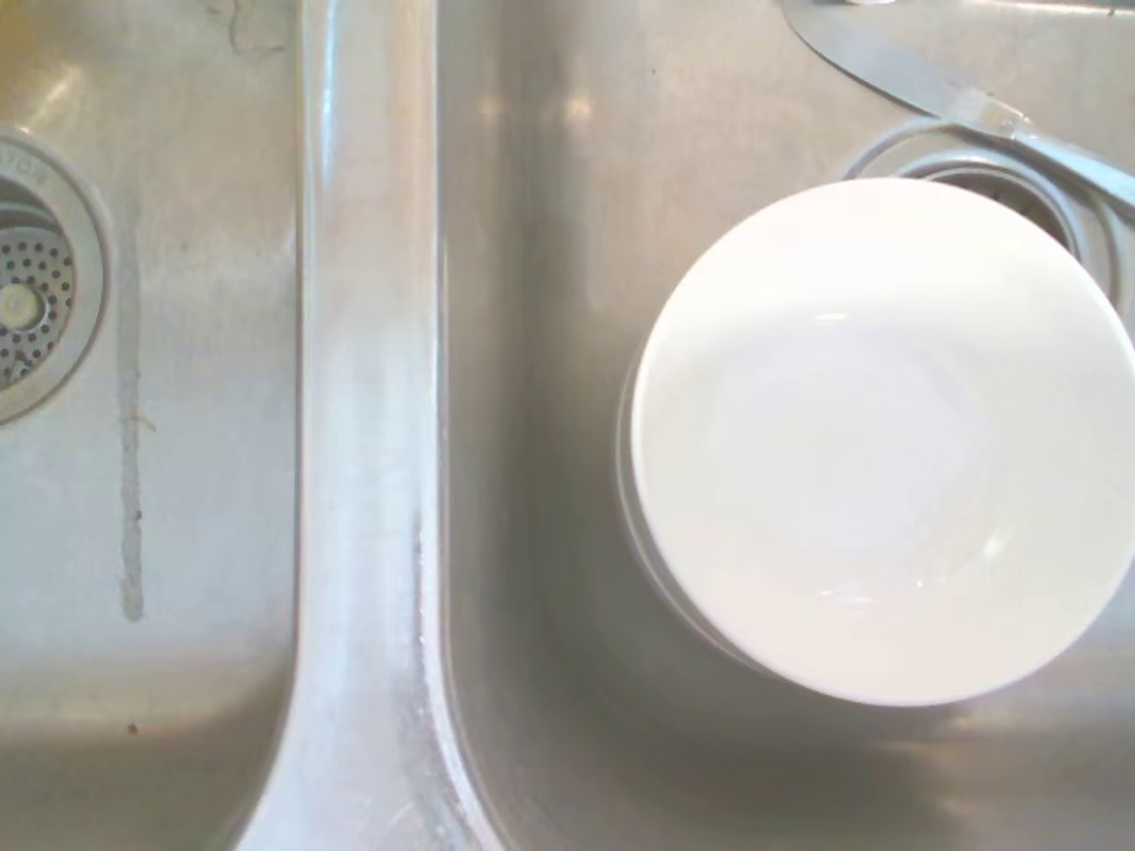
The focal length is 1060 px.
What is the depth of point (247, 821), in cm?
20.5
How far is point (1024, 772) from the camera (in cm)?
37.4
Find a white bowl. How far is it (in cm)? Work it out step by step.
Location: (878, 442)
Edges: (877, 178), (877, 704)
Span in the image = 704 - 178 = 526 px
Real span ~ 14.8 cm
Depth = focal length * real span / span in the image = 1060 * 14.8 / 526 = 29.8 cm
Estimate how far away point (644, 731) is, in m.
0.382
